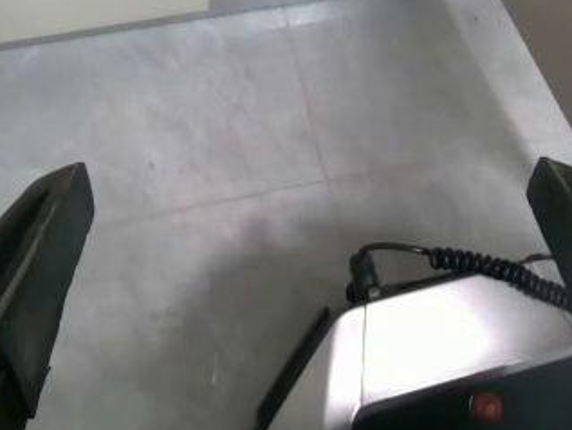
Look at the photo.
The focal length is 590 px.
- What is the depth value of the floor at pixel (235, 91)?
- 83.0cm
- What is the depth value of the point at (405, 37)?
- 88.4cm
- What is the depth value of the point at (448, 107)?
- 87.2cm
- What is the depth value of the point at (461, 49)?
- 89.4cm
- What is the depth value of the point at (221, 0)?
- 73.1cm
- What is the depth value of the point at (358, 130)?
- 84.5cm
